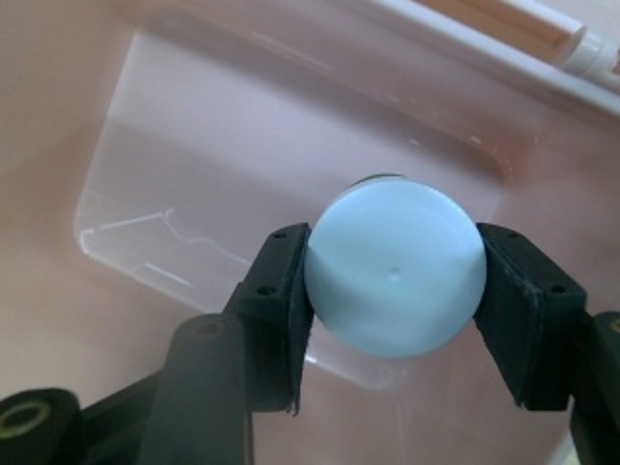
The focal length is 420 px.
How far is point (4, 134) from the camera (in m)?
0.178
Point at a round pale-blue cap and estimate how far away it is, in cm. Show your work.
Pixel: (394, 281)
Endpoints: (331, 331), (458, 203)
Size in the image = √((458 − 331)² + (331 − 203)²) = 180 px
True size ≈ 3.9 cm
Depth = focal length × true size ÷ size in the image = 420 × 3.9 ÷ 180 = 9.1 cm
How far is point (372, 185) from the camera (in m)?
0.091
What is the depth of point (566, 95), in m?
0.087
